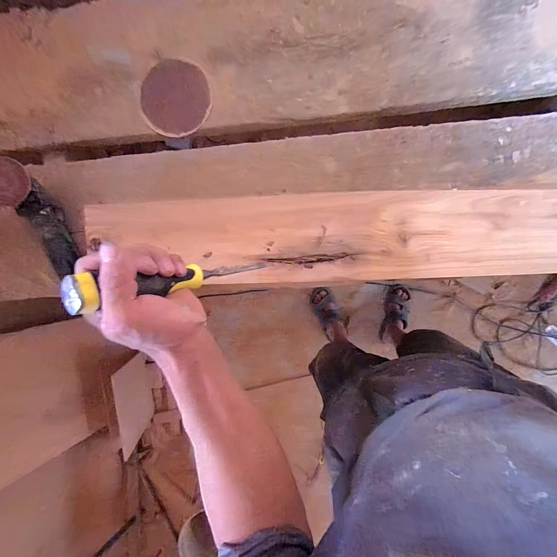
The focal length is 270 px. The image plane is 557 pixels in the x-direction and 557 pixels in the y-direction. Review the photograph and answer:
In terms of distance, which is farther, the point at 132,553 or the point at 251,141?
the point at 132,553

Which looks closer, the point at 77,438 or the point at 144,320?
the point at 144,320

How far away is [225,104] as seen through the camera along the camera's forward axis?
59.9 centimetres

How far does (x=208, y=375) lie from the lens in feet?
0.873

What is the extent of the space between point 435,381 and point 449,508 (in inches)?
7.54

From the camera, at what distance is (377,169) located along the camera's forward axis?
1.902 ft

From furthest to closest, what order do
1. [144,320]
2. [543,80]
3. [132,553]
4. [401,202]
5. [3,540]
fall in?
[132,553] → [3,540] → [543,80] → [401,202] → [144,320]

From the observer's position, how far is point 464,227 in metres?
0.471

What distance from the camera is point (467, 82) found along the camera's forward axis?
56.4 cm

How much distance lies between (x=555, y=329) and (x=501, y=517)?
1.458 metres

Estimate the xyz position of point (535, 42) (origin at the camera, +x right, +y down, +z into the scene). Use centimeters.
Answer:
(52.2, -47.9, 54.8)

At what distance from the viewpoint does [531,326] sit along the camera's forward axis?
1230 mm

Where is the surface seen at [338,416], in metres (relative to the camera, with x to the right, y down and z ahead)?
(0.107, 0.245, 0.478)

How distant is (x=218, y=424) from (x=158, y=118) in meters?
0.657

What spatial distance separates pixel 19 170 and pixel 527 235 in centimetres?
102.6

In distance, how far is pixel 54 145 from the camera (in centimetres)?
64.4

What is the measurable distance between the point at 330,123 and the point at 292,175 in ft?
0.442

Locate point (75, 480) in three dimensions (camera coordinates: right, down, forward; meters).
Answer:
(-0.881, 0.878, 1.171)

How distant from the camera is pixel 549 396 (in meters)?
0.354

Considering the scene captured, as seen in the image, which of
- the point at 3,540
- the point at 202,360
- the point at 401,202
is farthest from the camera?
the point at 3,540

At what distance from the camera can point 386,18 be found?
56.2 cm

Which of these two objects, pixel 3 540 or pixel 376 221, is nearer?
pixel 376 221

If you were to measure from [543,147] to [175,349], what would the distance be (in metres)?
0.794
